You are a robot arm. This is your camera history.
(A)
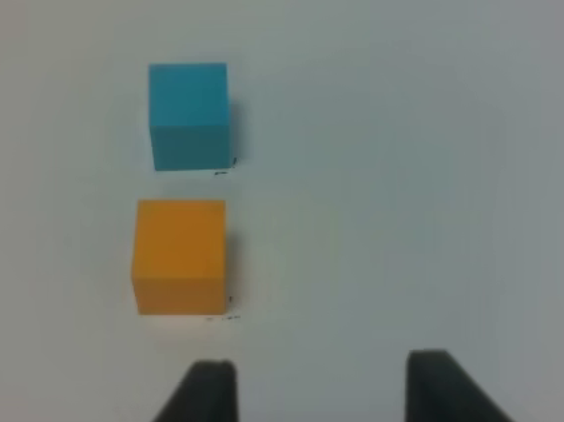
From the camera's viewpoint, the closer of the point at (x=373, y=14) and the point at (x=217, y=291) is the point at (x=217, y=291).
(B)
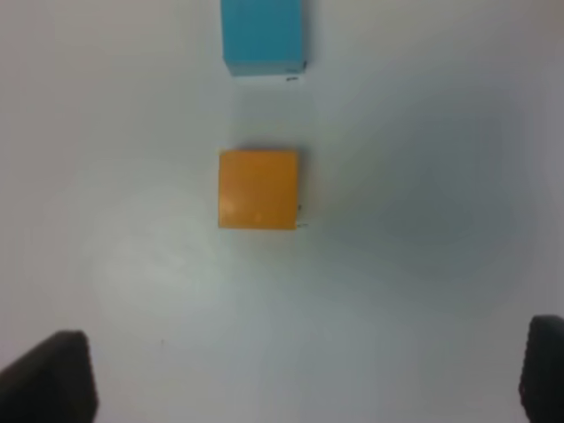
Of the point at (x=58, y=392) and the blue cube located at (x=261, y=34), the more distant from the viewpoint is the blue cube located at (x=261, y=34).
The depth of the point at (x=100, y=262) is 32.6 cm.
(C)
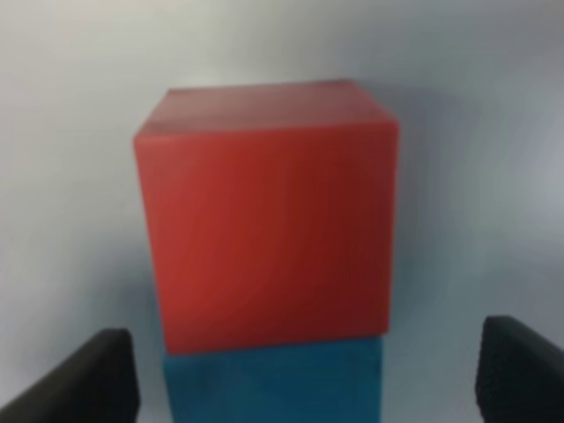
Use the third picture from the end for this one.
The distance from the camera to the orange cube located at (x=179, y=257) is 36.2 cm.
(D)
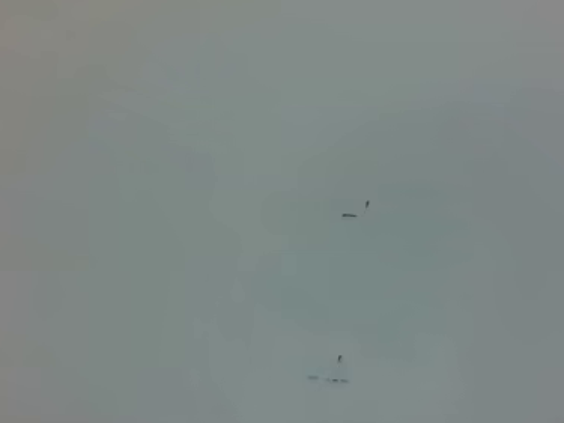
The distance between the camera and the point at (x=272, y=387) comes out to 38.1 cm.
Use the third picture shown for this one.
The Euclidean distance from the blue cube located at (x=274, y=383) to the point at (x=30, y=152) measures 7.8 cm.
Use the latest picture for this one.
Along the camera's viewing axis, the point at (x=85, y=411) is 37.0 cm out.
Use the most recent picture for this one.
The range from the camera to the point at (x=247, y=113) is 46.6 cm.
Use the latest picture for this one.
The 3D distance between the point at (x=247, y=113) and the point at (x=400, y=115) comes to 7.9 cm.
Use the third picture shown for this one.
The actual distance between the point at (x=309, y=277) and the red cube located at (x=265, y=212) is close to 1.4 cm.
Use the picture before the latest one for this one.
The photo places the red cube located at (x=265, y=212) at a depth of 8.8 cm.
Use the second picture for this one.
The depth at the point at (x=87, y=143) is 32.3 cm.
